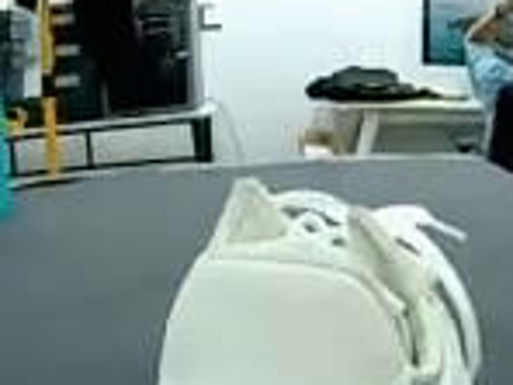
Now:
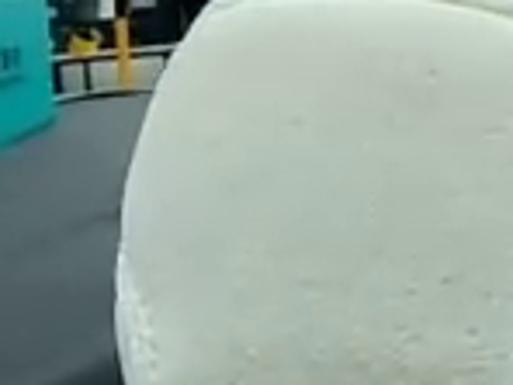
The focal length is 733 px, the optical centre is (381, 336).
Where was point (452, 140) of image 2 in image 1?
[380, 294]
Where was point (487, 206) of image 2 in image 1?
[395, 319]
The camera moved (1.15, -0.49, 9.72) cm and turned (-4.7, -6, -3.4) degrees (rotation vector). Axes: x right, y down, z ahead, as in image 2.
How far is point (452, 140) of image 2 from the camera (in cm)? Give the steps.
Same point in image 1: (380, 294)
Lens distortion: too large to triangulate
Depth by eye ~ 6.3 cm
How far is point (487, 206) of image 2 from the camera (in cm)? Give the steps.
Same point in image 1: (395, 319)
Lens distortion: small
Without the rotation = (395, 319) rotated by (4.7, 6, 3.4) degrees = (475, 261)
Shift in y = 261 - 206 = 55 px
Pixels from centre = 261 - 336 = -75 px
Depth = (focal length * move down - pixels from centre * move ahead) / shift = (733 * (-0.49) - (-75) * 9.72) / 55 = (-359.17 - (-729)) / 55 = 369.83 / 55 = 6.7 cm
